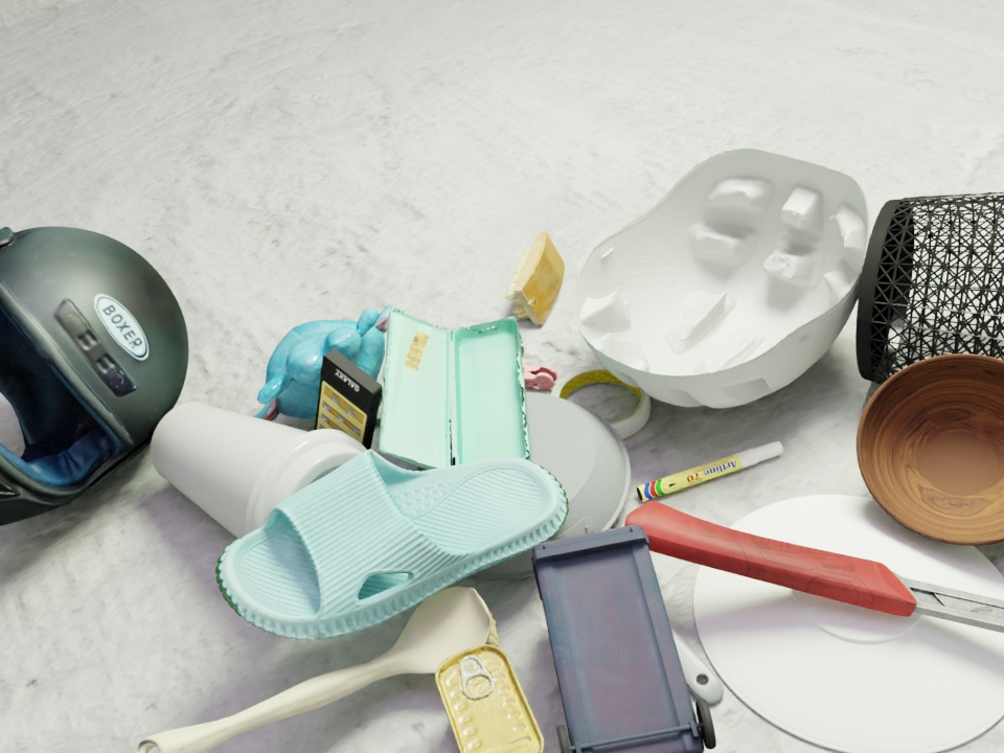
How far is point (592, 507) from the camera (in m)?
0.762
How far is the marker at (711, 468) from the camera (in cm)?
83.1
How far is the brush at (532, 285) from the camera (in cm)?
106.3
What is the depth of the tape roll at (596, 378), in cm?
91.4
